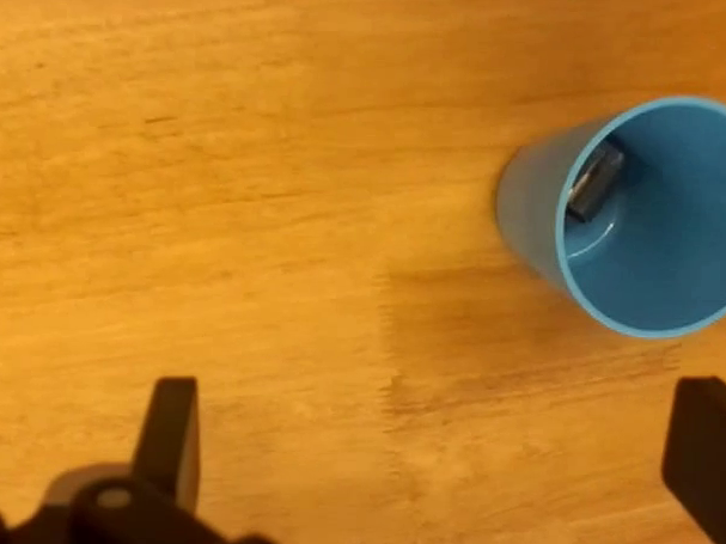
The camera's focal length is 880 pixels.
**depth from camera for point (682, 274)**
31.8 cm

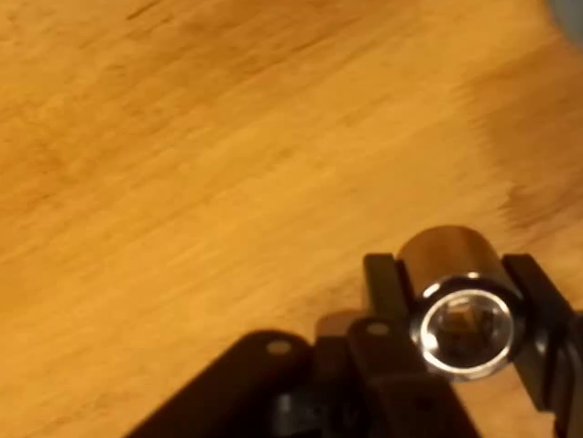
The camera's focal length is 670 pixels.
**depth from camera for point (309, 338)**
25.8 cm

